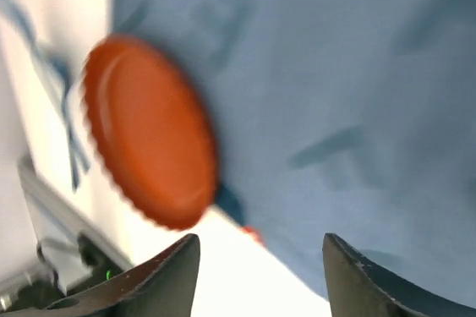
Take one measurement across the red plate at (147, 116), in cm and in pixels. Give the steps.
Real size ≈ 17.3 cm
Opposite edges: (106, 39), (197, 222)
Apparent size = √((197 − 106)² + (222 − 39)²) = 204 px
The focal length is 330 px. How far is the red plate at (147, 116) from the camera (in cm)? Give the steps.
Distance = focal length × real size / apparent size = 330 × 17.3 / 204 = 28.0 cm
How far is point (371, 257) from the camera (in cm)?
21.7
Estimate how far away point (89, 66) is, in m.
0.299
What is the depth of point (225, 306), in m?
0.370
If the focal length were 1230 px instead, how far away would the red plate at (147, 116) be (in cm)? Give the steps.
Distance = focal length × real size / apparent size = 1230 × 17.3 / 204 = 104.3 cm
